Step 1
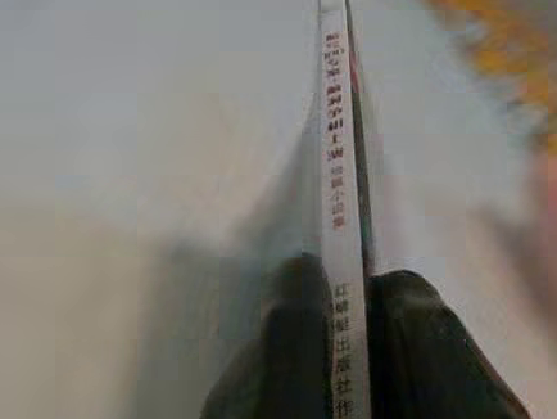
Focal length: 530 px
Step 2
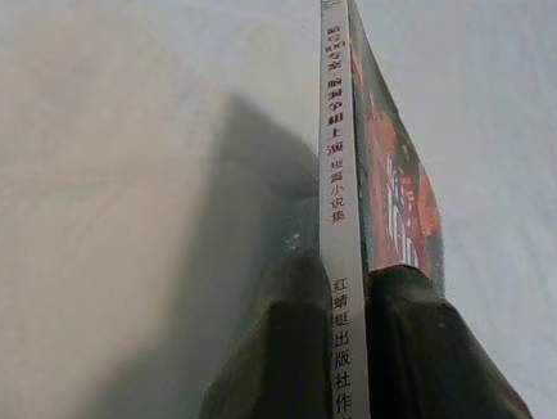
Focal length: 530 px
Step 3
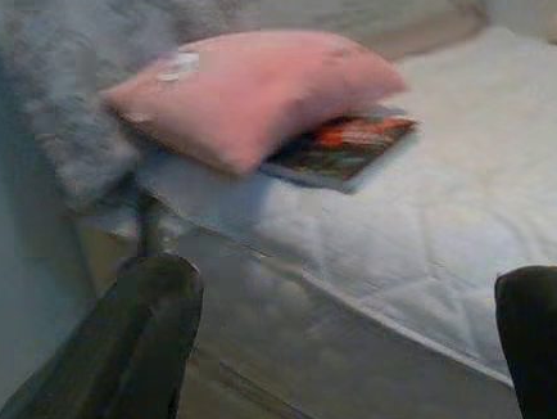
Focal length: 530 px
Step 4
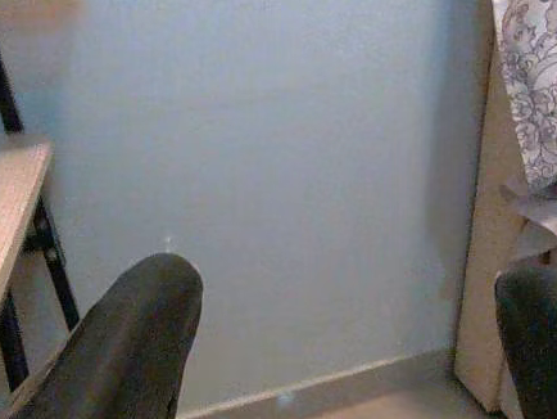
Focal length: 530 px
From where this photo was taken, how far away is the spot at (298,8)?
771 mm.
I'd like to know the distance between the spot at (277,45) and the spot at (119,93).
234 mm.
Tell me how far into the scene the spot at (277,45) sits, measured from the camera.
783 mm.
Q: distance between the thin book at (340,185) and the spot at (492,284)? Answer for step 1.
352 mm.
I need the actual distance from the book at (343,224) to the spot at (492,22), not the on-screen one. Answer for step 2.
468 mm.
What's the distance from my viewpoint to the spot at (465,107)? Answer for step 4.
898 mm.
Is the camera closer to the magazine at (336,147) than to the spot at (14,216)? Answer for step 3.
Yes.
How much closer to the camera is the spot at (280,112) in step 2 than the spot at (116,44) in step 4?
470 mm.
